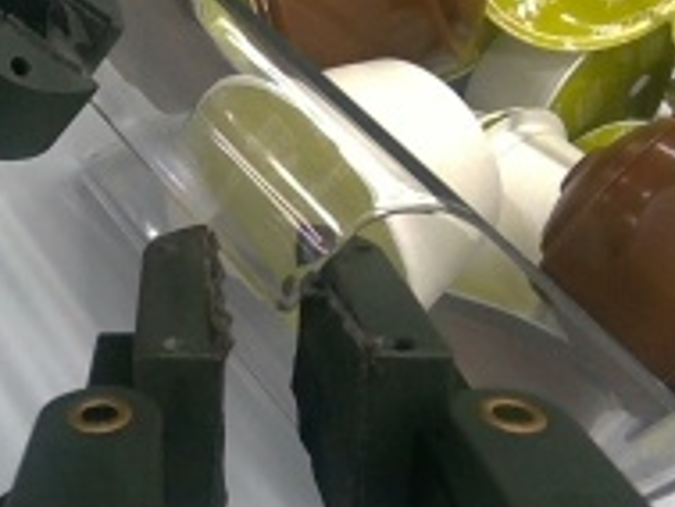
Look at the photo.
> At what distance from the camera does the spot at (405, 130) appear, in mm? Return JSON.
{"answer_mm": 105}
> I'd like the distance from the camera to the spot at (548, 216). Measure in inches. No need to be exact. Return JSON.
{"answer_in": 4}
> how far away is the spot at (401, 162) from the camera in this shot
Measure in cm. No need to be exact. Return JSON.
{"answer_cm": 9}
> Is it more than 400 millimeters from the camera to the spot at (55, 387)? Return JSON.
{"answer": false}
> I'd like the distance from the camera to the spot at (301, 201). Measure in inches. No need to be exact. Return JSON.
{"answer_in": 4}
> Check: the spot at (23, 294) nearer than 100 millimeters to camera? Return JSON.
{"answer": false}
